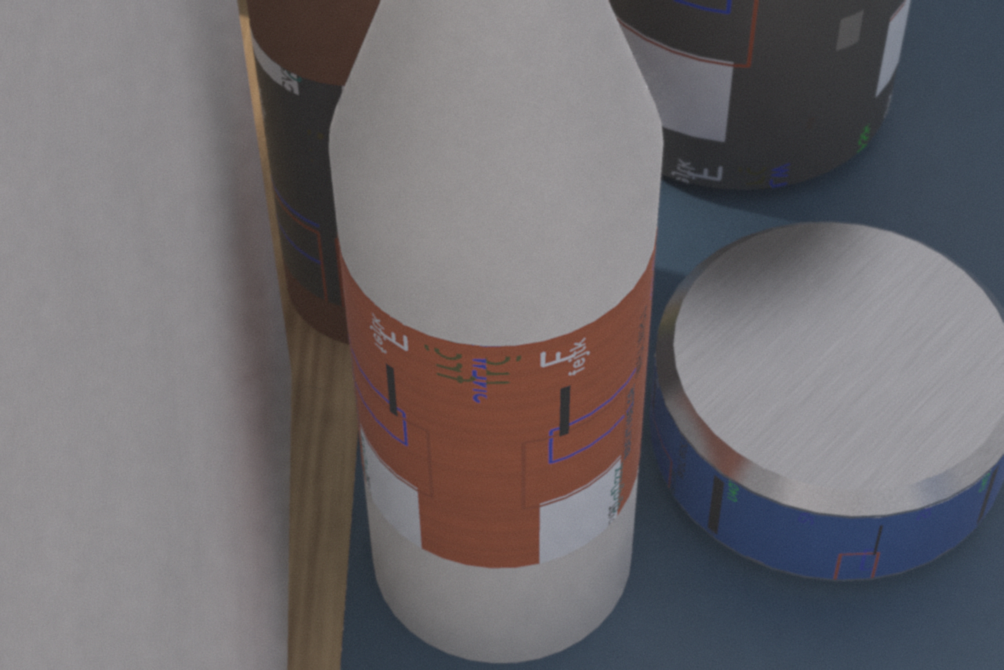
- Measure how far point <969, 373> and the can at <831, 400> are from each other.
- About 32 mm
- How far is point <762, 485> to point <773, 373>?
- About 29 mm
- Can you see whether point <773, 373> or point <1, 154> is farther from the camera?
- Point <773, 373>
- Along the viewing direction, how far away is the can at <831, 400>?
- About 460 mm
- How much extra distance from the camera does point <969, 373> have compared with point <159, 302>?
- About 183 mm
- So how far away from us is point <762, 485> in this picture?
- About 449 mm
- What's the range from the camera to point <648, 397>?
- About 505 mm
